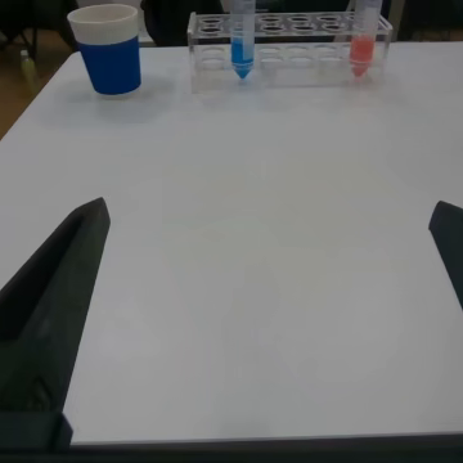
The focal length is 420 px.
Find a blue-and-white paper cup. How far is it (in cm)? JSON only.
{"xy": [103, 23], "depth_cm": 43.5}
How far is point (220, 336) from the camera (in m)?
0.26
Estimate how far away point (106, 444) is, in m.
0.21
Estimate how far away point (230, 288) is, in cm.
28.5
